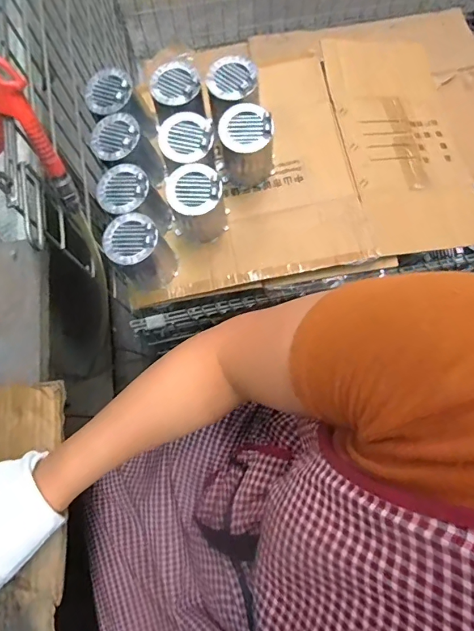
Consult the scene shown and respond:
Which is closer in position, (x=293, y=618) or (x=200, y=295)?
(x=293, y=618)

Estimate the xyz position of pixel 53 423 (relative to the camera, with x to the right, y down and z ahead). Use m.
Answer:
(-0.187, 0.111, 0.431)

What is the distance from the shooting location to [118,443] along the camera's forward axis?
0.385m

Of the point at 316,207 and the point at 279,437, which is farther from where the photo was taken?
the point at 316,207

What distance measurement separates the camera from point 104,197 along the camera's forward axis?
0.675 m

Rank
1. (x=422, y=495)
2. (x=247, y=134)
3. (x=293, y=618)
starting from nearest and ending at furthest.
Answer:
1. (x=422, y=495)
2. (x=293, y=618)
3. (x=247, y=134)

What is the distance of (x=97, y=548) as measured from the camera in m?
0.610

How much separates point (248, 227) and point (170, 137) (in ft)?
0.643

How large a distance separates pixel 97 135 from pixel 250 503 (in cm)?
61.8

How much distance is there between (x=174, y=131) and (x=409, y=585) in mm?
663

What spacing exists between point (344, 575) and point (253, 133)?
2.049ft

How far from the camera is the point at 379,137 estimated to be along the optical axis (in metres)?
0.795

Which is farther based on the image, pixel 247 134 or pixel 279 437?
pixel 247 134

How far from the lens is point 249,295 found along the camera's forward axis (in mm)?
790

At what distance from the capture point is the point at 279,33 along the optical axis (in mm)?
1343

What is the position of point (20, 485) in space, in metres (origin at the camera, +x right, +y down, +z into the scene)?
(-0.186, 0.146, 0.364)

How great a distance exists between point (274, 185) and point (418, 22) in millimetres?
1002

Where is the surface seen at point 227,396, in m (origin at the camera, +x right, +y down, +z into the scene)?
(-0.008, 0.073, 0.379)

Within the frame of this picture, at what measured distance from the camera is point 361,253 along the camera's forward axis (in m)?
0.718

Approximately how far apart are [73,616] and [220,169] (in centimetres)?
91.8

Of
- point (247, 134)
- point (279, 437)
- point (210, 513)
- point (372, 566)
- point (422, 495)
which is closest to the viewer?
point (422, 495)

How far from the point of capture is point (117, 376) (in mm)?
1194

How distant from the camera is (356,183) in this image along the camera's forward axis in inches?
30.03
